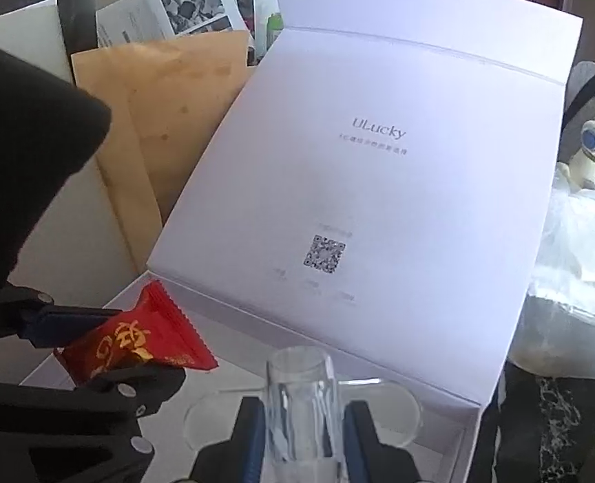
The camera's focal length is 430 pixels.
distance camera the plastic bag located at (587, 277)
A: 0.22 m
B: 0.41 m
A
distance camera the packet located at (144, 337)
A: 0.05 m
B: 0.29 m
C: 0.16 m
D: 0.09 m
C
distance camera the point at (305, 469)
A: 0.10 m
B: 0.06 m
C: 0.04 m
A
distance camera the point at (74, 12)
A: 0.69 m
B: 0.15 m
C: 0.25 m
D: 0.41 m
C
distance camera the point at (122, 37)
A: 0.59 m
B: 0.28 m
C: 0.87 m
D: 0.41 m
D
